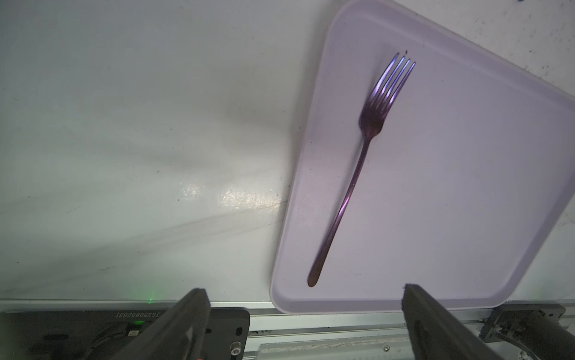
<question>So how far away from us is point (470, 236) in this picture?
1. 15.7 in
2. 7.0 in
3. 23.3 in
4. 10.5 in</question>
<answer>4. 10.5 in</answer>
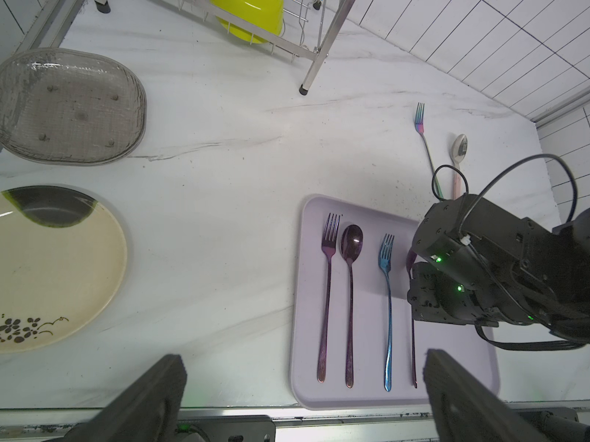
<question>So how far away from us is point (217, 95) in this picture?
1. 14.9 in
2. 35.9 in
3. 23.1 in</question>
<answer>1. 14.9 in</answer>
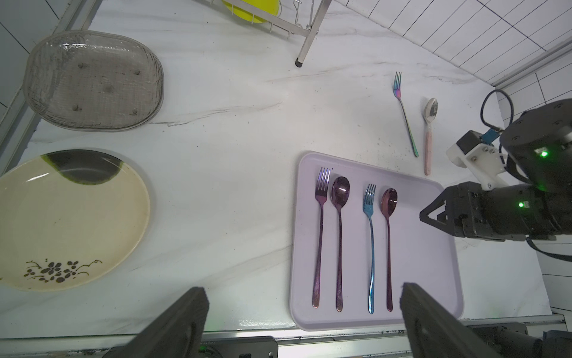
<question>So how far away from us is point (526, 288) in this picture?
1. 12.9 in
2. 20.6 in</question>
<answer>2. 20.6 in</answer>
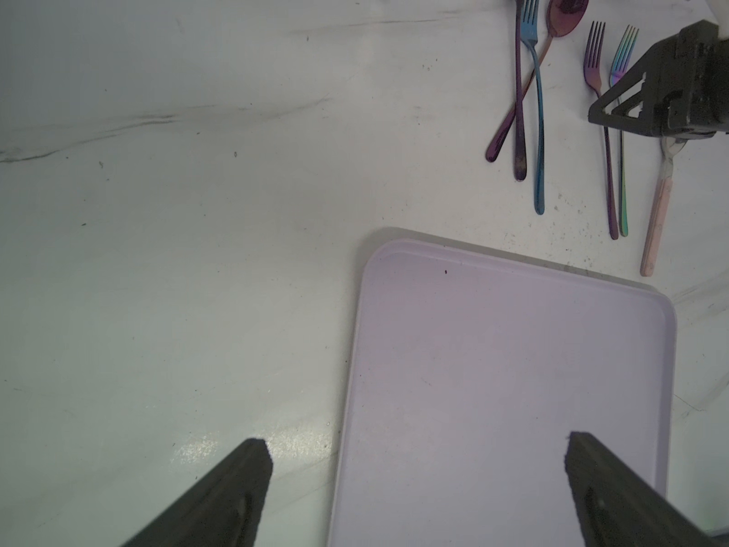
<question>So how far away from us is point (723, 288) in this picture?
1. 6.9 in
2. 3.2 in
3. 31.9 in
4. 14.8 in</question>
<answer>4. 14.8 in</answer>
